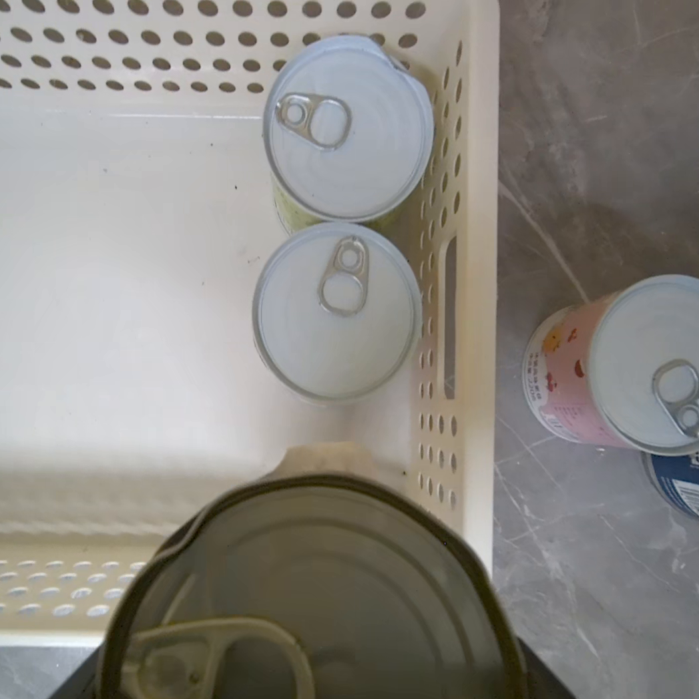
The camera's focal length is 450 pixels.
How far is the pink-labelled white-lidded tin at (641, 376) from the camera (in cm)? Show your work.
Physical size ≈ 7.2 cm
Opposite edges: (612, 293), (670, 455)
Size in the image = √((670 - 612)² + (455 - 293)²) = 172 px
Depth = focal length × physical size / size in the image = 450 × 7.2 / 172 = 18.8 cm
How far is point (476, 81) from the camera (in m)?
0.181
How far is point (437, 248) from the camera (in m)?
0.212
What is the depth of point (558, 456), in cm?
25.9
